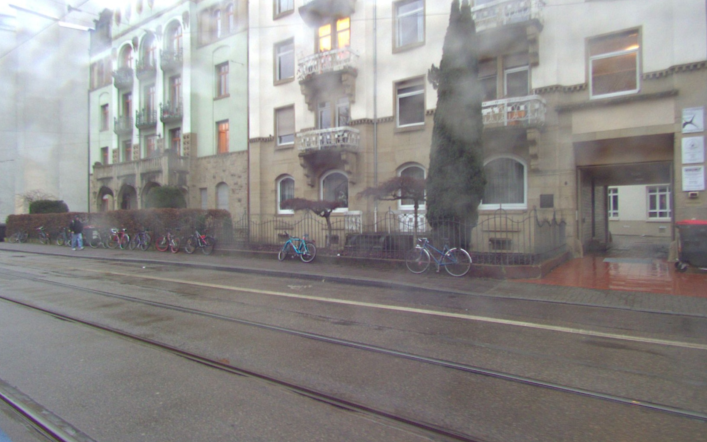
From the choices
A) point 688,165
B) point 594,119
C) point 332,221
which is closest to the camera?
point 688,165

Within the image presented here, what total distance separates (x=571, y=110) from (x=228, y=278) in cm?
1242

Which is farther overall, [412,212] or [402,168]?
[402,168]

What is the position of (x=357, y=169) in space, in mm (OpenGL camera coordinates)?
(167, 2299, -19710)

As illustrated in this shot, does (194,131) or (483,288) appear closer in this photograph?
(483,288)

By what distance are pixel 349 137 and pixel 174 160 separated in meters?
12.5

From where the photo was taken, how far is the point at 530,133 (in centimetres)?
1488

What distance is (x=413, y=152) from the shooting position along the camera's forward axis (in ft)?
61.1

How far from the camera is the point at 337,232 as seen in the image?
2020 centimetres

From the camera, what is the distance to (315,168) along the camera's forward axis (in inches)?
831

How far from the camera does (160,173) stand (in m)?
25.8

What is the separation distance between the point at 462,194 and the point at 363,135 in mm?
8794

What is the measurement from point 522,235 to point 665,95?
587cm

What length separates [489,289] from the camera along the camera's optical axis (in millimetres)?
9645

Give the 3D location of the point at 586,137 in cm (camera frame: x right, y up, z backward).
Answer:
(774, 271, -1483)

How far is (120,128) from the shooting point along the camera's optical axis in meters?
31.6

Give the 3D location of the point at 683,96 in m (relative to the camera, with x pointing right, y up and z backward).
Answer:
(9.80, 3.62, -13.45)

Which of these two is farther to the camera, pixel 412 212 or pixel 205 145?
pixel 205 145

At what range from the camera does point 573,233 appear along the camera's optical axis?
15041 millimetres

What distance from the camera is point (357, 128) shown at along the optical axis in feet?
64.6

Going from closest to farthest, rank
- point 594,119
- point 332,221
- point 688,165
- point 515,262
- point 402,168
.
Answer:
point 515,262 < point 688,165 < point 594,119 < point 402,168 < point 332,221

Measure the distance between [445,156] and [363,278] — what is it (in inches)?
155

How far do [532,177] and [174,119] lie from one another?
70.7ft
